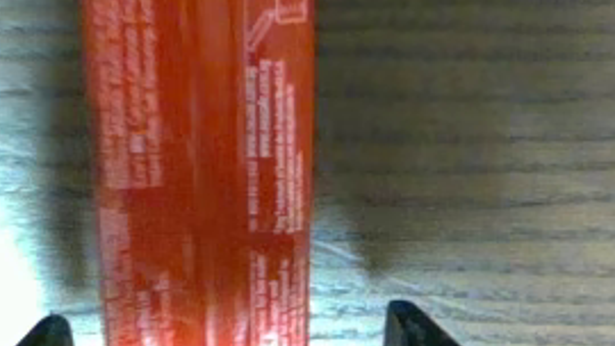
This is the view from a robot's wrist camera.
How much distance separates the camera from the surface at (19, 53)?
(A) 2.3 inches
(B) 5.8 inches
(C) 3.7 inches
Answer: C
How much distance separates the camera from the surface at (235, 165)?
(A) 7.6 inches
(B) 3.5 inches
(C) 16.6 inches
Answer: B
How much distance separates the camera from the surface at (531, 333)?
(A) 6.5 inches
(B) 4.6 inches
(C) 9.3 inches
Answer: B
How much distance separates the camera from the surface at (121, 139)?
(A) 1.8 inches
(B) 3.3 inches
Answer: B
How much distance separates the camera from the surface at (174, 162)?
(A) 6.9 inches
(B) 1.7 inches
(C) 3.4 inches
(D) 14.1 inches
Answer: C
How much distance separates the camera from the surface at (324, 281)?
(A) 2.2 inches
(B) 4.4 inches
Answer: B
